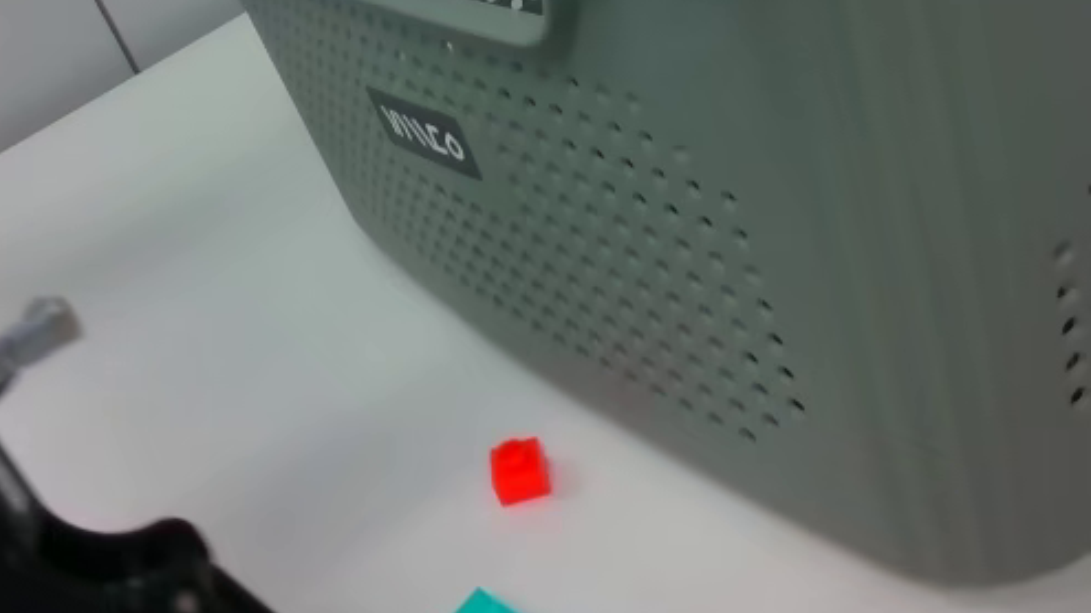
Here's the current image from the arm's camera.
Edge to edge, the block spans 1.8 centimeters.
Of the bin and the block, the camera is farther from the block.
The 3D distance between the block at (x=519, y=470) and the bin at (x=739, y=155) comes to 16.5 centimeters.
